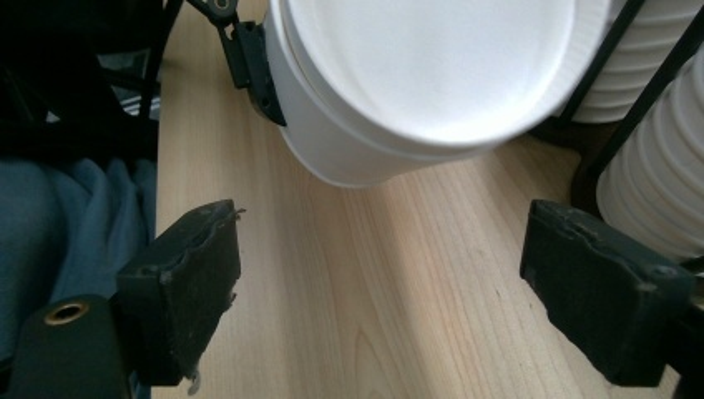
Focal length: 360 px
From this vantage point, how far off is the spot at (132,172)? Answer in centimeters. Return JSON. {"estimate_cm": 33.4}
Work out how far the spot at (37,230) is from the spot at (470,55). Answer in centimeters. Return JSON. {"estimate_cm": 26.5}
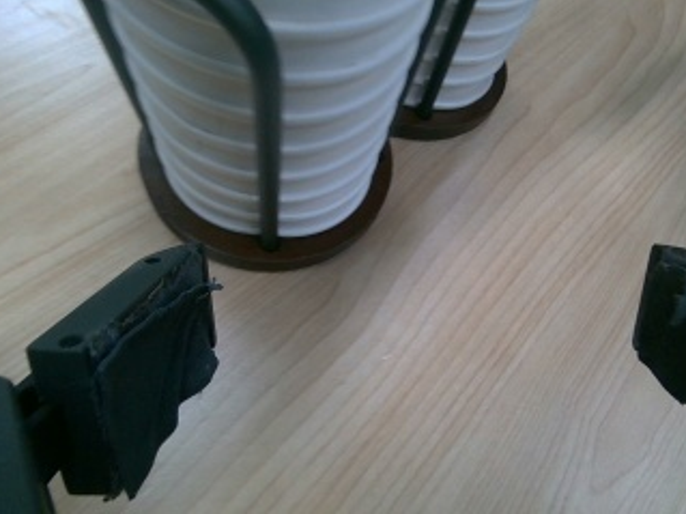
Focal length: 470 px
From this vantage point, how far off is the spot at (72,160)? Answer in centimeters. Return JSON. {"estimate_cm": 20.0}
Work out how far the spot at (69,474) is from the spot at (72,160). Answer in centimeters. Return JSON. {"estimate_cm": 16.8}
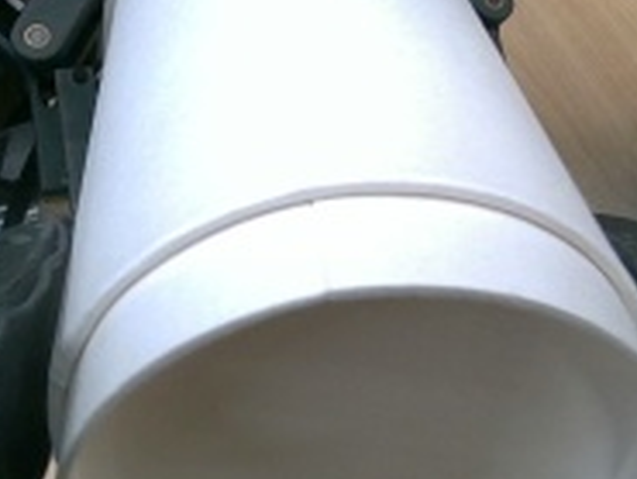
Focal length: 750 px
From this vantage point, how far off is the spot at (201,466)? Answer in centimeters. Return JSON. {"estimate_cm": 8.1}
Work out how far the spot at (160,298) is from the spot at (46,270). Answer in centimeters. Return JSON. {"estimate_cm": 2.4}
